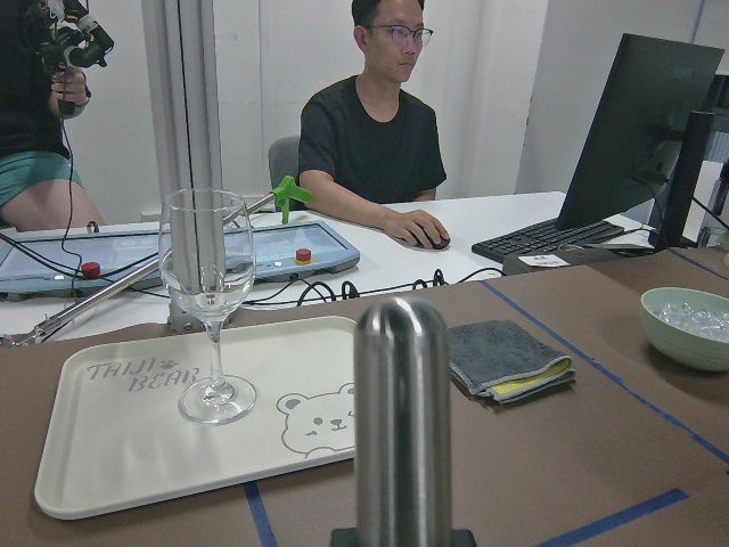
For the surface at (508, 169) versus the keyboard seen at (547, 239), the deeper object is the surface at (508, 169).
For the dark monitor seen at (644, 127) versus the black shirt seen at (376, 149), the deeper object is the black shirt.
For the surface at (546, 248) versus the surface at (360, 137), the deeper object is the surface at (360, 137).
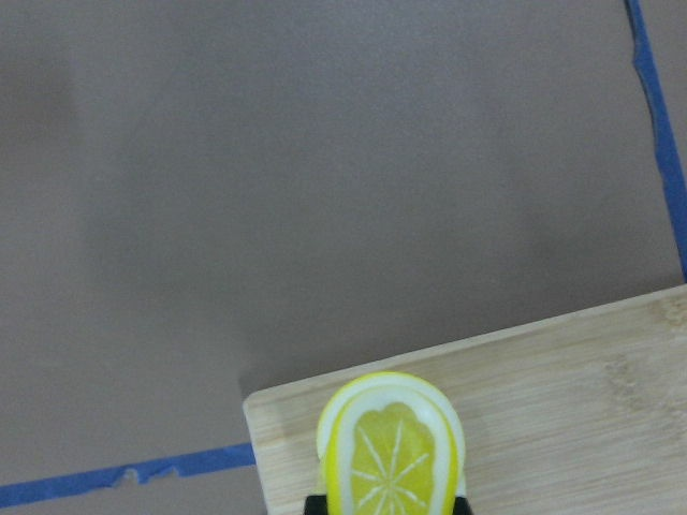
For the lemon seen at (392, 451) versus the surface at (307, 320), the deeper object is the surface at (307, 320).
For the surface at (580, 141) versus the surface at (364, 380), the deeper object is the surface at (580, 141).
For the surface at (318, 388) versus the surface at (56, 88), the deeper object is the surface at (56, 88).
